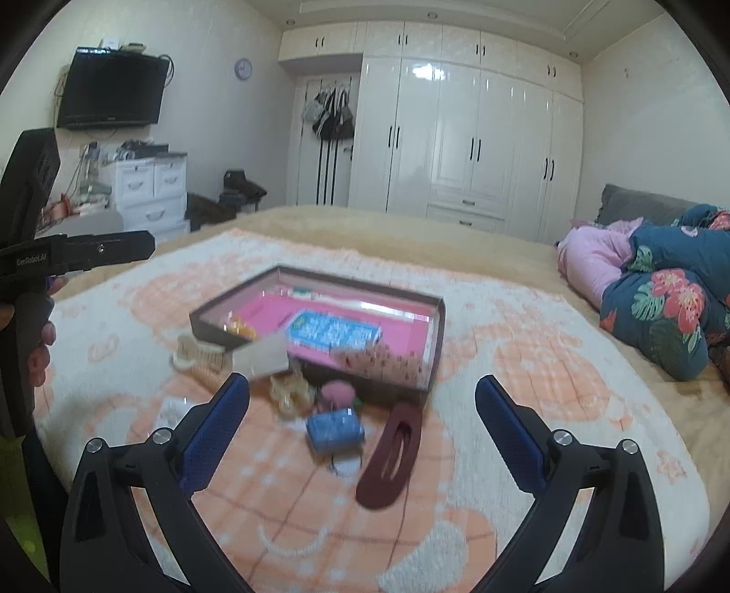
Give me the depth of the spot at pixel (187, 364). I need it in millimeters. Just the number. 254
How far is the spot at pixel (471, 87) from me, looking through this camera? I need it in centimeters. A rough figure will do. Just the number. 197
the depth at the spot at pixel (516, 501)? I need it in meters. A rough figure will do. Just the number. 0.15
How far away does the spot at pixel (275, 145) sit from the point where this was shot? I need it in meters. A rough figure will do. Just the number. 2.82
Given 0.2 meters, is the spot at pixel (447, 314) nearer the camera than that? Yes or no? No.
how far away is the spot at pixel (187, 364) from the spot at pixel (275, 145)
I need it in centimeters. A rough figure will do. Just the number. 329
